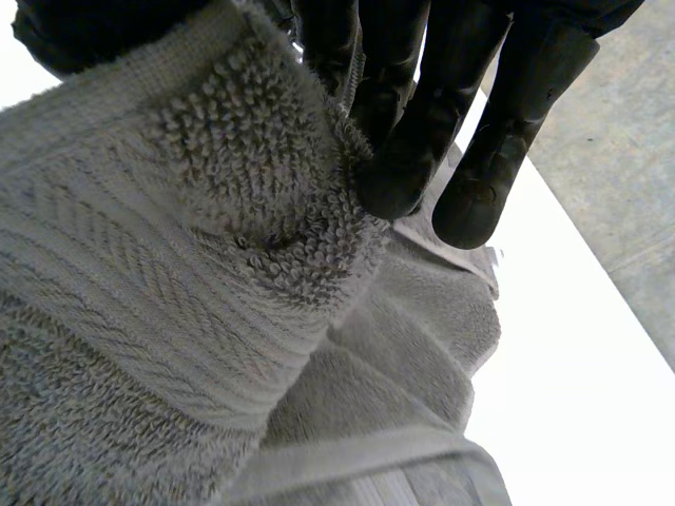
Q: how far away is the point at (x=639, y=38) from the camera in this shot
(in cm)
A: 67.8
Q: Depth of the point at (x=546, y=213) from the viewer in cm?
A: 68.8
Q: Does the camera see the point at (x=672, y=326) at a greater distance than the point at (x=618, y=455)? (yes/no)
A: yes
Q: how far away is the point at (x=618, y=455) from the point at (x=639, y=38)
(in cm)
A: 65.8
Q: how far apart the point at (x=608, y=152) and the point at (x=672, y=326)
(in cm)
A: 29.5
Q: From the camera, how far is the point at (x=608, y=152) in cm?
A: 69.6
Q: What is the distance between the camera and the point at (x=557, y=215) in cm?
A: 70.6
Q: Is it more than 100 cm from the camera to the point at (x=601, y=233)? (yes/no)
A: no
